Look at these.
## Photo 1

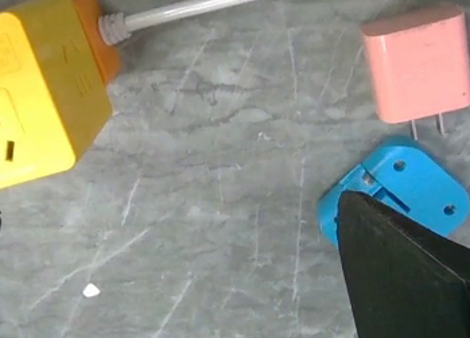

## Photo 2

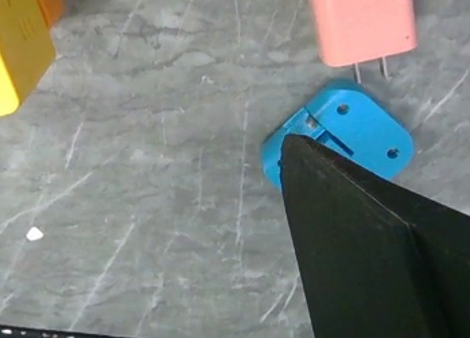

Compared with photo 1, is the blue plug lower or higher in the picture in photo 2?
higher
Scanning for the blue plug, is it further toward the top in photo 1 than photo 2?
no
